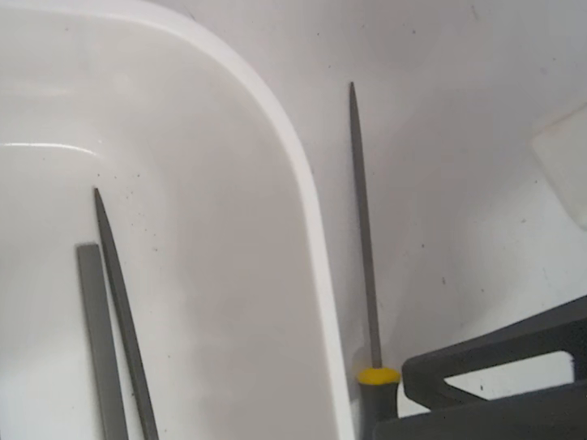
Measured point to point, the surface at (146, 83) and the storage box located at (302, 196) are five centimetres apart.
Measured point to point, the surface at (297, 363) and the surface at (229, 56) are eight centimetres apart.
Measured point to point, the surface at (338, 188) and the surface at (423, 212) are six centimetres apart.
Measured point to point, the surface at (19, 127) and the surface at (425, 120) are twenty-one centimetres apart.
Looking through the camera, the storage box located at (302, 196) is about fifteen centimetres away.
